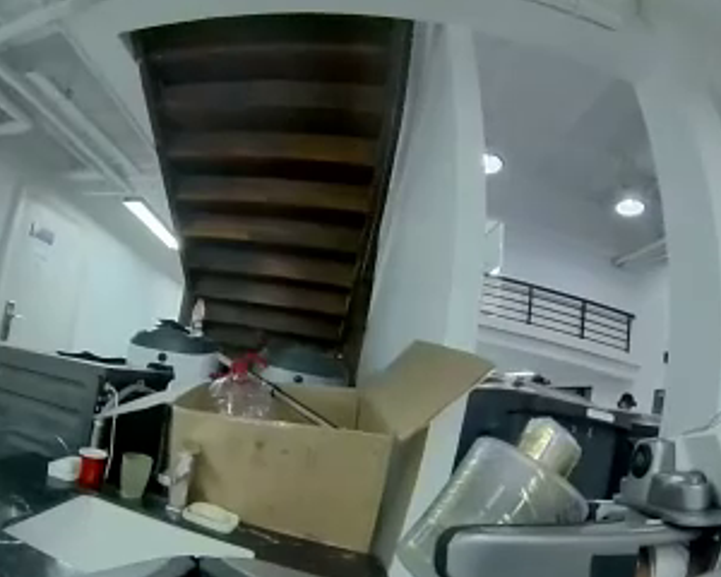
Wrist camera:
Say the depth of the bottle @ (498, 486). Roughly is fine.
I'd estimate 16 cm.
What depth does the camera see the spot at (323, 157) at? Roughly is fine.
201 cm, roughly.
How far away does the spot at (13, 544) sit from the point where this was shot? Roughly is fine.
Estimated at 28 cm.
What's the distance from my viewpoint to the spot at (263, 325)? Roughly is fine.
286 cm from the camera.
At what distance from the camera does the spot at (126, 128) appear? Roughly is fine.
Its depth is about 233 cm.
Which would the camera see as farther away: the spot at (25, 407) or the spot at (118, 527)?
The spot at (25, 407) is more distant.
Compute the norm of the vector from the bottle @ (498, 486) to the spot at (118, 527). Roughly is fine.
approx 72 cm
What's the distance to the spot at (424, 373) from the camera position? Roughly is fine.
Somewhere near 103 cm.
